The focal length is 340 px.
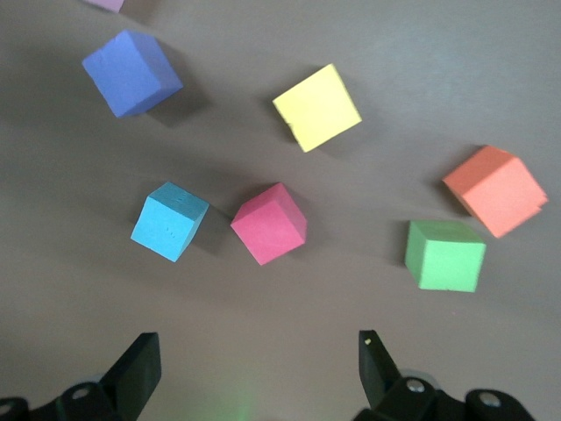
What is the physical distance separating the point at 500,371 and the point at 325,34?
0.50 metres

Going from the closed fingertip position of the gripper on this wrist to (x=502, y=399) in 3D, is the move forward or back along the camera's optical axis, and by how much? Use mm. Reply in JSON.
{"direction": "back", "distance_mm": 70}

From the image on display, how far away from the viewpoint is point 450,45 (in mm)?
335

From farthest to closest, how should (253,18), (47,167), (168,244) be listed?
(47,167), (168,244), (253,18)

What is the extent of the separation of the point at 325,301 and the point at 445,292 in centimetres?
15.5

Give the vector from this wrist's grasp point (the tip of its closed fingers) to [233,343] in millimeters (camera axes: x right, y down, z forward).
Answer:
(-62, 135, 338)

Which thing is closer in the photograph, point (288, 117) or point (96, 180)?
point (288, 117)

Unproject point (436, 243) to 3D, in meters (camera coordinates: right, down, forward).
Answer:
(0.160, 0.033, 0.351)

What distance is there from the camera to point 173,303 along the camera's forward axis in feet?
1.59

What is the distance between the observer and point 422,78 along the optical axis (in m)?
0.35

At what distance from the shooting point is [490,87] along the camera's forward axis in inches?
13.57

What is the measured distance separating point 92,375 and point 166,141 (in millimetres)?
427

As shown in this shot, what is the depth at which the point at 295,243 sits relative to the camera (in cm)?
36.6

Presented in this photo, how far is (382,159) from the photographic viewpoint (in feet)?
1.25

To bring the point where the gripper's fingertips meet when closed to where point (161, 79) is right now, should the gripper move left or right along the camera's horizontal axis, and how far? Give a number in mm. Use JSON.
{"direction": "left", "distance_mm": 108}

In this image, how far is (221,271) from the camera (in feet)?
1.51

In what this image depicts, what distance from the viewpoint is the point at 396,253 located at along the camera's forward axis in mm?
422

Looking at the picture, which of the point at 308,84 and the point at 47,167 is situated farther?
the point at 47,167

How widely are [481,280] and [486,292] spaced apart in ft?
0.07

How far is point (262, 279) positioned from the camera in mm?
457

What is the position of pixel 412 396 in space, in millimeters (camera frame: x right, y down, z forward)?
(38, 54, 99)

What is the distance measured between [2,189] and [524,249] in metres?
0.67

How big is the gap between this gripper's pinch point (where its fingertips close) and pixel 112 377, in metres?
0.07

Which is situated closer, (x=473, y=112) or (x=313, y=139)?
(x=313, y=139)

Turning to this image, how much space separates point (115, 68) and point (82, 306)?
0.36 m

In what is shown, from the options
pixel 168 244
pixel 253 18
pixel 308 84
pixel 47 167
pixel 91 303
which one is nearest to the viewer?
pixel 308 84

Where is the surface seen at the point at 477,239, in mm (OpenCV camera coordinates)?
(207, 29, 358)
